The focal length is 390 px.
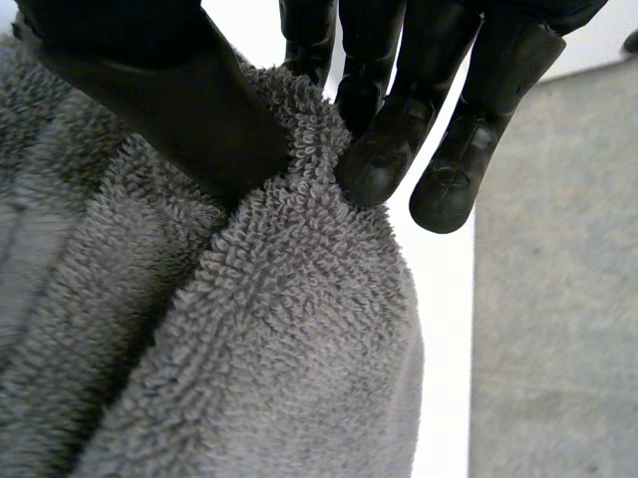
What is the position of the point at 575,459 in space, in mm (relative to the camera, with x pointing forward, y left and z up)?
(512, -342, -295)

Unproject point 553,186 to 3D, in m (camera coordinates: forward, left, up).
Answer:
(0.678, -0.415, 0.085)

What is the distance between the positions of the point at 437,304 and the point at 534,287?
0.234 metres

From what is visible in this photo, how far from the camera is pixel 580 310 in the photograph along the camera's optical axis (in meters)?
0.580

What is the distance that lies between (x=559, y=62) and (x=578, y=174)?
22.7 centimetres

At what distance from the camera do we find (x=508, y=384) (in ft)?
1.933

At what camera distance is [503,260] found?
671 millimetres

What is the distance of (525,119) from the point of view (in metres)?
0.764

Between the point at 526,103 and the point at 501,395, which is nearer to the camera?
the point at 501,395

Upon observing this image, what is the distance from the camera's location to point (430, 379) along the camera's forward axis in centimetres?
45.7

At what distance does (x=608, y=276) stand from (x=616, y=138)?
0.248 m

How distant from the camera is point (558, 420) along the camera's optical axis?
0.538 m

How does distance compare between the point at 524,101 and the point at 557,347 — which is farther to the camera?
the point at 524,101

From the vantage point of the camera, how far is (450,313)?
1.793 ft

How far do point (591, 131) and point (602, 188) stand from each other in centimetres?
11.8

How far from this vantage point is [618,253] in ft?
1.917

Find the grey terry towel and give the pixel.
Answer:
[280,340]
